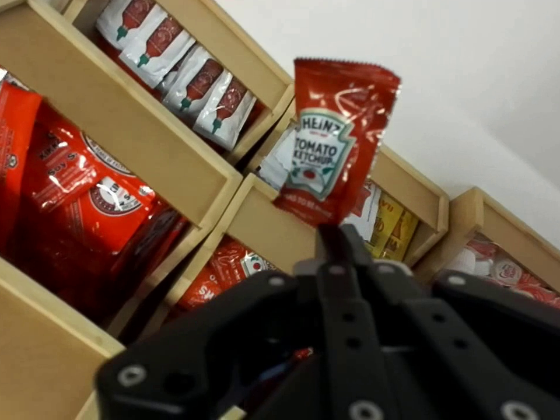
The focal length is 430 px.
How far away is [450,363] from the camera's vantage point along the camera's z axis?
0.084 metres

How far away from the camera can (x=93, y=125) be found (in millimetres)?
231

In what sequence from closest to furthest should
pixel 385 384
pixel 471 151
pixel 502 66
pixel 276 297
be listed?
pixel 385 384 < pixel 276 297 < pixel 502 66 < pixel 471 151

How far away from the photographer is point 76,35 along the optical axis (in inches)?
9.75

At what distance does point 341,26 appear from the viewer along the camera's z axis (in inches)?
12.80

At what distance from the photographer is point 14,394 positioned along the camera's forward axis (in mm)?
162

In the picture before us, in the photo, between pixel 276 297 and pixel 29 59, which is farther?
pixel 29 59

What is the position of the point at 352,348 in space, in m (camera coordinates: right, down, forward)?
(0.015, 0.028, 0.088)

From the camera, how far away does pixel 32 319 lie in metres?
0.170

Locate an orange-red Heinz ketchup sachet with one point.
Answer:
(340, 140)

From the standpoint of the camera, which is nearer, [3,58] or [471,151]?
[3,58]

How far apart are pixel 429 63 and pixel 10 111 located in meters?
0.280

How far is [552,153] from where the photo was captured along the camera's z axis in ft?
1.120

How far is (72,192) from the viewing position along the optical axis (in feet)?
0.818

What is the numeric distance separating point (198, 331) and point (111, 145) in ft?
0.543

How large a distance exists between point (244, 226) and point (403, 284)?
0.150 meters

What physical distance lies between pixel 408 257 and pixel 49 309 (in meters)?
0.293

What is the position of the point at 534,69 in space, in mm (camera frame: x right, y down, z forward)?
(174, -97, 306)
